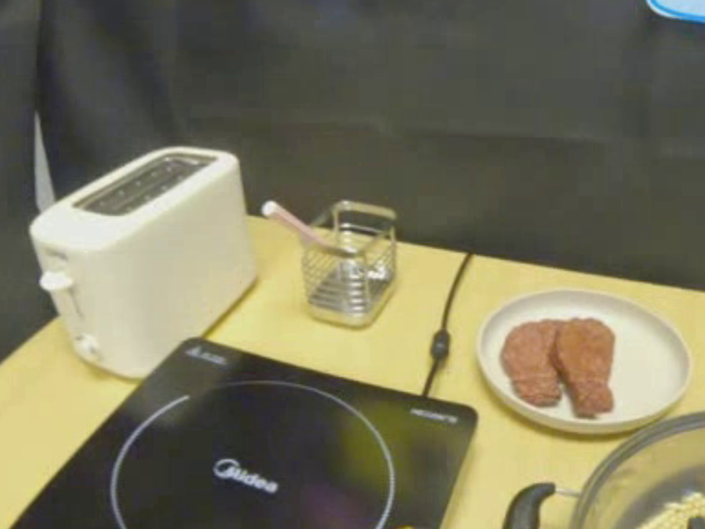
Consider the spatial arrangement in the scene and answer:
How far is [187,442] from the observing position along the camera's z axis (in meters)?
0.446

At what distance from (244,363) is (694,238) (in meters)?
0.571

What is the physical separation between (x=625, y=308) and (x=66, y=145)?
100.3cm

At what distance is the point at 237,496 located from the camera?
0.395 meters

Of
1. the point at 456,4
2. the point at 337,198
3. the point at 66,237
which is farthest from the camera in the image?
the point at 337,198

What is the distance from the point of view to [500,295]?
2.313ft

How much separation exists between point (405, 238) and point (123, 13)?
24.77 inches

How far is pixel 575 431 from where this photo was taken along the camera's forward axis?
47.0 centimetres

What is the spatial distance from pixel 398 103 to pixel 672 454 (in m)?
0.569

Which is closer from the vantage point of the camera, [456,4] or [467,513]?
[467,513]

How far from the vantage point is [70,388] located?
0.572m

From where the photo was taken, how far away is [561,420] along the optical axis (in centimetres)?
47.2

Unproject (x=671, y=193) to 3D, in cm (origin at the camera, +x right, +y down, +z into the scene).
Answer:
(39.0, -10.4, 64.1)

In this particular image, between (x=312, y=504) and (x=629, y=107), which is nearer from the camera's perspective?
(x=312, y=504)

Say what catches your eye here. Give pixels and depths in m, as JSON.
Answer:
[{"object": "induction cooktop", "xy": [246, 478], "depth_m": 0.412}]

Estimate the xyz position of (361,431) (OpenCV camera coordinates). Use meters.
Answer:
(0.001, 0.150, 0.457)

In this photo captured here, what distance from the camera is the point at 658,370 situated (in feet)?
1.762

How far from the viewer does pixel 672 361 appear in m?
0.538
